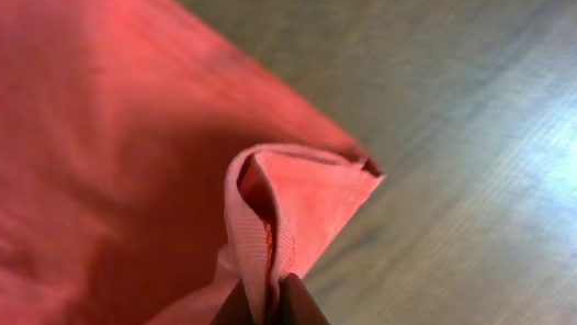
- Camera distance of pixel [576, 191] (inches)? Digits only.
= 6.4
- Range to pixel [532, 148] (inches)? Digits only.
= 6.3
- Can you tell how far pixel [117, 289] is from the camera (inches)? Digits only.
= 7.6
- How far away from the viewer does pixel [9, 269] sit (inches)? Digits only.
= 7.8
- How far apart, point to point, are pixel [259, 176] and pixel [576, 191] (inches)? Digits only.
= 5.5
- Kindly provide the distance between pixel [532, 148] and pixel [9, 269]. Use inches. Digits only.
= 11.1
- Depth of pixel [259, 176] from the viewer (inches)? Digits only.
= 6.5
